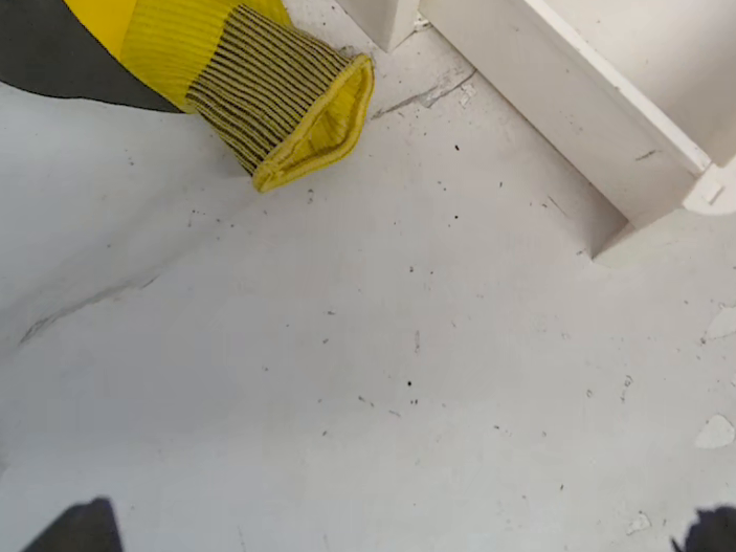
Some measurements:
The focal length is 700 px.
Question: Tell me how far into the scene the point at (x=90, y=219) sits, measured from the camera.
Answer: Roughly 284 mm from the viewpoint.

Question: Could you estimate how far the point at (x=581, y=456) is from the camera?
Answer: Depth: 281 mm.

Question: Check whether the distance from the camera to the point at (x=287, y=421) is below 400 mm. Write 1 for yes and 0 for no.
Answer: 1

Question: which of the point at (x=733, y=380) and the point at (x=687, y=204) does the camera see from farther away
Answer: The point at (x=733, y=380) is the more distant one.

